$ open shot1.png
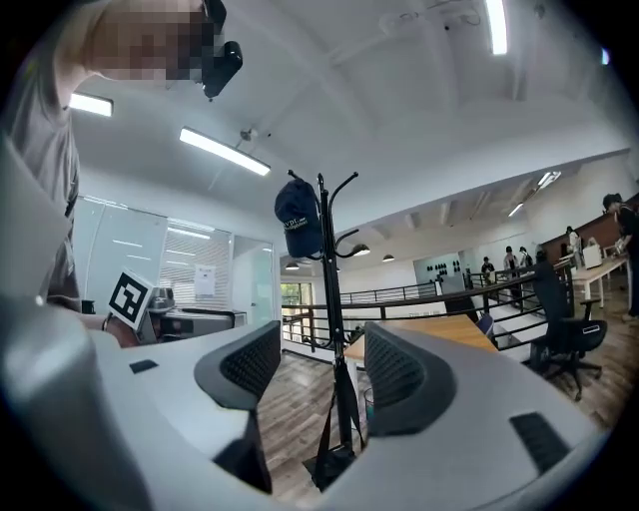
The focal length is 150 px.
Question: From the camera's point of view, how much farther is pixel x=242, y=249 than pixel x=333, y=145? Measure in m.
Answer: 0.51m

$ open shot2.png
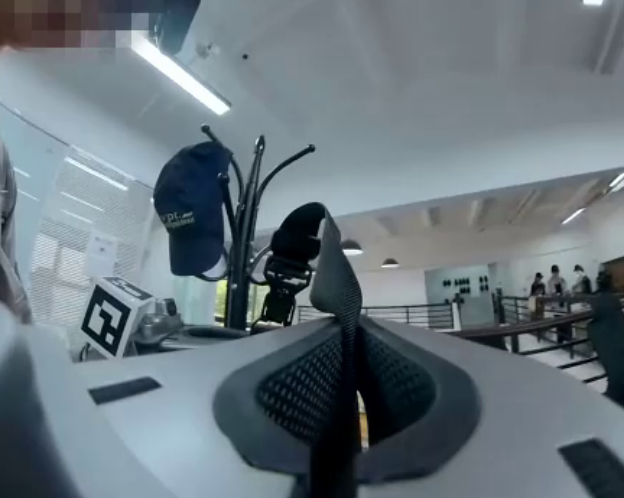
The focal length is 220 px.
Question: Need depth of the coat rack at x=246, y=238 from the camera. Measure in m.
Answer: 0.51m

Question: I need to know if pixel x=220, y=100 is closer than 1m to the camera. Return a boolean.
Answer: false

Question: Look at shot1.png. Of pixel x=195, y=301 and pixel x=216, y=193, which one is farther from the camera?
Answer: pixel x=216, y=193

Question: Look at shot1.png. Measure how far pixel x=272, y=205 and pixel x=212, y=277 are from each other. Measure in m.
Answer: 2.12m

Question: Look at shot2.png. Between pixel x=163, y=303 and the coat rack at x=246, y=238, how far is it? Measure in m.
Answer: 0.28m

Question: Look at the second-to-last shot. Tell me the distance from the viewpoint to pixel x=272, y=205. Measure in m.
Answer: 3.46m

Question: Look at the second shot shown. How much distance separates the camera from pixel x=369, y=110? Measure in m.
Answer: 2.29m

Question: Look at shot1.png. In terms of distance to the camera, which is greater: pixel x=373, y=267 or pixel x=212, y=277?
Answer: pixel x=373, y=267

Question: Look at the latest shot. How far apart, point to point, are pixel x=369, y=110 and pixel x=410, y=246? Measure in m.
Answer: 4.12m

